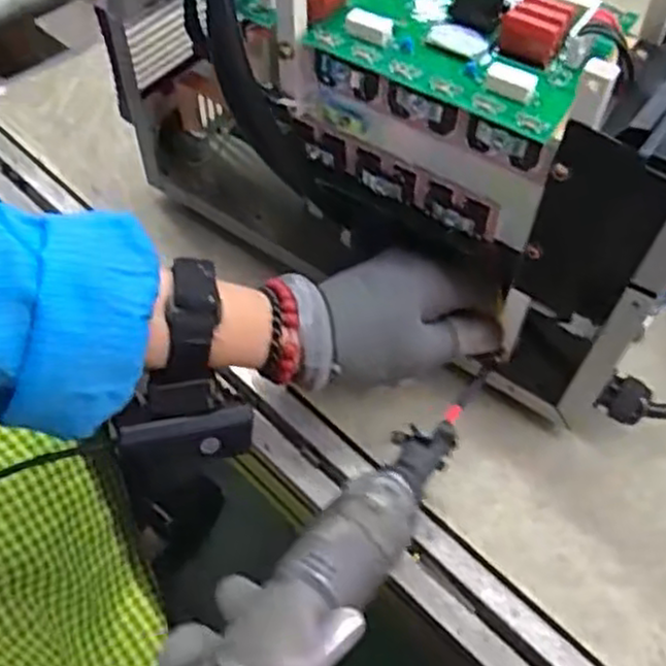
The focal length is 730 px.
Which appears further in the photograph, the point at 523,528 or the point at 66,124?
the point at 66,124

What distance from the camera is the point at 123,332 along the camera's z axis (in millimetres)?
346

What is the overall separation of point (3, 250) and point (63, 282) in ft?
0.09

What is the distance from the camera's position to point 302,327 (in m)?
0.39

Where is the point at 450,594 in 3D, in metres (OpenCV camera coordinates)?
(0.065, 0.143, 0.411)

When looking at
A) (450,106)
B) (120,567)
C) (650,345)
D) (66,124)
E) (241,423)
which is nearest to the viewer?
(450,106)

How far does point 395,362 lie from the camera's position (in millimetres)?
417

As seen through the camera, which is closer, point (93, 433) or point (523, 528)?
point (93, 433)

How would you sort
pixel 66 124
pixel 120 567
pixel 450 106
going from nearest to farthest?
pixel 450 106 → pixel 66 124 → pixel 120 567

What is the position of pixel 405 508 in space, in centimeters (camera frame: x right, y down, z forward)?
(3.5, 8.4, 35.8)

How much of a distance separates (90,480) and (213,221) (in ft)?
0.90

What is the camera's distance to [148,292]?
0.35 metres

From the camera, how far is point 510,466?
0.45m

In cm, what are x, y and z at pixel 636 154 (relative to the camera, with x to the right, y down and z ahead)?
(12.9, -7.6, 30.1)

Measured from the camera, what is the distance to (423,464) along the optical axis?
38.2 cm

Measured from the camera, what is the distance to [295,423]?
456 mm

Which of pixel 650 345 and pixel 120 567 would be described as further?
pixel 120 567

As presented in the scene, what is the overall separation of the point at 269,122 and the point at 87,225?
134 mm

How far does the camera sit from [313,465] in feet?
1.49

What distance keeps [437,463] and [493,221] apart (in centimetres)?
13.4

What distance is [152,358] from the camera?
373mm

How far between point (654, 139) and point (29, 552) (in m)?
0.53

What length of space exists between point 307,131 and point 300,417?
0.574 ft
